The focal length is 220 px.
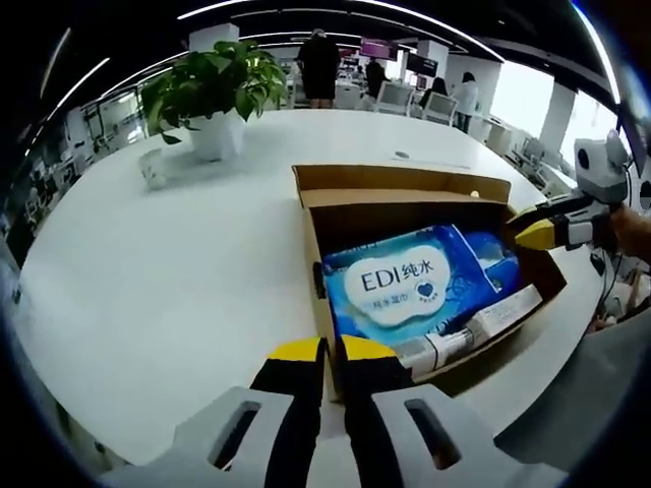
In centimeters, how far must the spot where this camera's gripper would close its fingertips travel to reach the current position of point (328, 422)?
10.7

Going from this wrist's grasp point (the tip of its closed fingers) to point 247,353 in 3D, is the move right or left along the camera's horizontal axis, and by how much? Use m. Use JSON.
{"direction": "left", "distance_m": 0.081}

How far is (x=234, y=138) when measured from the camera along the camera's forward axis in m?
0.45

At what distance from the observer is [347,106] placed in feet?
8.58

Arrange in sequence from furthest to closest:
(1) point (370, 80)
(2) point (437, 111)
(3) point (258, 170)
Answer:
(2) point (437, 111) → (1) point (370, 80) → (3) point (258, 170)

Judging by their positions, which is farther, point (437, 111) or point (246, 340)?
point (437, 111)

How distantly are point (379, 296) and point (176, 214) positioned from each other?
36.3cm

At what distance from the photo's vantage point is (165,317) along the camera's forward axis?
0.18 metres

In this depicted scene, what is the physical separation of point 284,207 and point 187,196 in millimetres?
214

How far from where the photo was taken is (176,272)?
231mm

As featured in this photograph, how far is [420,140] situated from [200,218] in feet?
2.36

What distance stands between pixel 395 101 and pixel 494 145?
3124mm

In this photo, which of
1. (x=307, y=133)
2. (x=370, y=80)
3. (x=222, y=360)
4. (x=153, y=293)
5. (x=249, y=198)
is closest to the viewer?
(x=222, y=360)

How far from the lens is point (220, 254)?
258mm

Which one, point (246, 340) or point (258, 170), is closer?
point (246, 340)

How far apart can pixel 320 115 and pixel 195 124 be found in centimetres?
59.3

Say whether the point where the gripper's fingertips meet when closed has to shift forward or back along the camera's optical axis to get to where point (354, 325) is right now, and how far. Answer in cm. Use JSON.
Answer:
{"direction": "forward", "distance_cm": 4.9}

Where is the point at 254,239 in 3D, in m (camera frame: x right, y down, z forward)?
(-0.108, -0.005, 0.283)

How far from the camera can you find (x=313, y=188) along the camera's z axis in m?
0.33

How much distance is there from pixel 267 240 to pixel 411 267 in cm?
18.7

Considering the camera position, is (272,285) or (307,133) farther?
(307,133)

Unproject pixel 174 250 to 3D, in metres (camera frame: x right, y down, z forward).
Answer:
(-0.235, 0.011, 0.255)

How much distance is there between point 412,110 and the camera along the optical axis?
8.507 ft

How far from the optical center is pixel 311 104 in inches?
91.78

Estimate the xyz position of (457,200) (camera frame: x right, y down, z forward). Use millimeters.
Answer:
(146, -50, 221)

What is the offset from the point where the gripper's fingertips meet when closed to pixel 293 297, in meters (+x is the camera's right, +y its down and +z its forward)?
(-0.041, 0.009, 0.102)

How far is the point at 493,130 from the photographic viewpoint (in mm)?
3301
